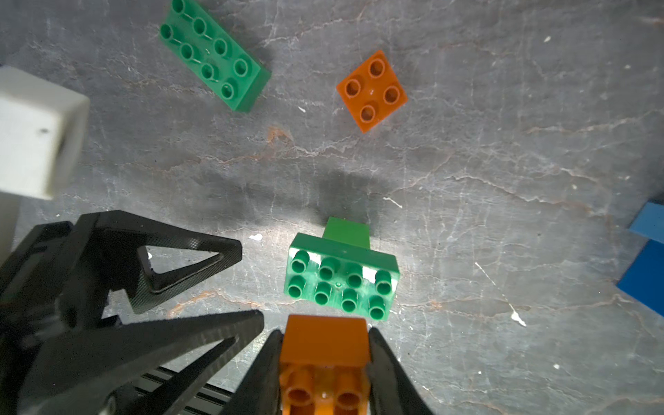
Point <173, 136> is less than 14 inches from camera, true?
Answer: yes
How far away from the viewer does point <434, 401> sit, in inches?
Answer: roughly 8.7 inches
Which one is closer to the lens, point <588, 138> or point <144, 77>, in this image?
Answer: point <588, 138>
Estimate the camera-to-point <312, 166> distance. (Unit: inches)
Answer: roughly 6.9 inches
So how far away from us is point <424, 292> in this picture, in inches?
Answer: roughly 7.5 inches
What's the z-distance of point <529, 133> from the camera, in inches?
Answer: roughly 5.8 inches
